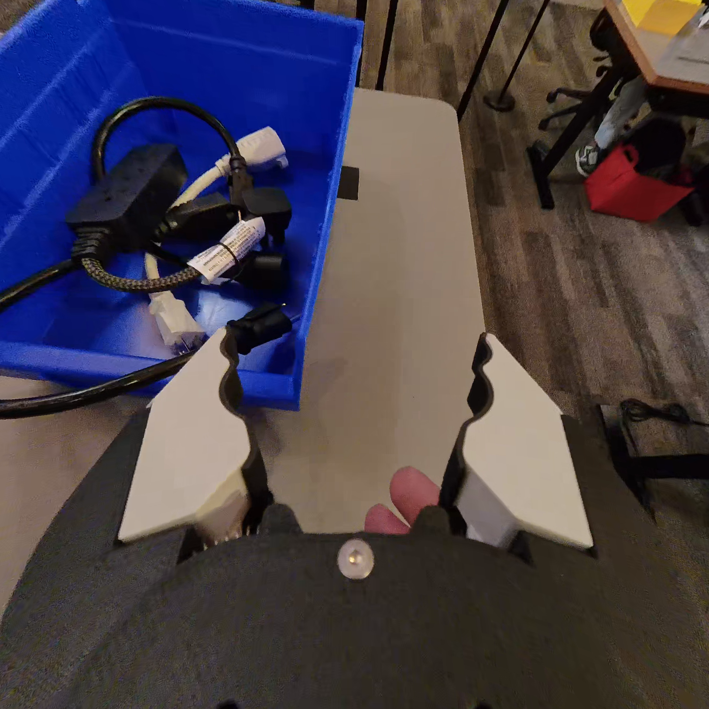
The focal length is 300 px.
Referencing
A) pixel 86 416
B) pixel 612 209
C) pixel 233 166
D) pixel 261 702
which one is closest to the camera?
pixel 261 702

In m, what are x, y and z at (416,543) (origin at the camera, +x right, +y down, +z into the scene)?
(0.011, 0.033, 0.052)

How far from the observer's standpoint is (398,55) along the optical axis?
238.2 cm

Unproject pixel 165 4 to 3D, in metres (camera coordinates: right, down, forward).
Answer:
(-0.145, -0.270, 0.229)

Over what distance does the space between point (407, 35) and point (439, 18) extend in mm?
499

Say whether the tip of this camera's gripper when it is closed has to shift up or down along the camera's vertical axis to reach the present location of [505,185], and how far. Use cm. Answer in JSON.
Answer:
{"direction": "up", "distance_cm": 108.2}

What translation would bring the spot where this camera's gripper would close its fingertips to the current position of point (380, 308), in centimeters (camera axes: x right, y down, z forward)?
(2.2, -2.5, 10.3)

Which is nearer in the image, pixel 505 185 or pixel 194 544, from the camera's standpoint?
pixel 194 544

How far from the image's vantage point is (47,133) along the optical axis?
0.20m

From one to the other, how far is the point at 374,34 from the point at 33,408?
3.56m

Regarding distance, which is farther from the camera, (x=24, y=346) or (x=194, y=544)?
(x=24, y=346)

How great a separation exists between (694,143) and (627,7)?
155.1 cm

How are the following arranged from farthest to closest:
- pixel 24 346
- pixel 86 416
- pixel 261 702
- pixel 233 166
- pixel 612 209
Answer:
pixel 612 209 → pixel 233 166 → pixel 86 416 → pixel 24 346 → pixel 261 702

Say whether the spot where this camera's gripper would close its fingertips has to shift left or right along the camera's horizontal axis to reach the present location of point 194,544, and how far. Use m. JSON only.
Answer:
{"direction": "left", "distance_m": 0.032}

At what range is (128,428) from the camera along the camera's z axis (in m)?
0.08

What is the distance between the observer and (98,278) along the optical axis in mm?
175

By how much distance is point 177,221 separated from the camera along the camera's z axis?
23.1 centimetres

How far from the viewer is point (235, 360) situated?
121 mm

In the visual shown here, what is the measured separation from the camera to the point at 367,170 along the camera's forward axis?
31.8cm

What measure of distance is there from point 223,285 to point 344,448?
165mm

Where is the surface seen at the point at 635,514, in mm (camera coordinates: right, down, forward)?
(57, 33, 60)

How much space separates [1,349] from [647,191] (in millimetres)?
2642

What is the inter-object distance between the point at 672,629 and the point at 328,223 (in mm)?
166

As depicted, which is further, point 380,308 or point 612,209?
point 612,209

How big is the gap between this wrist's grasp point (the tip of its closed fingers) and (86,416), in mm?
195

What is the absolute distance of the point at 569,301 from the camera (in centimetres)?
162.3

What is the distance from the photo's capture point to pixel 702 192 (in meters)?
2.06
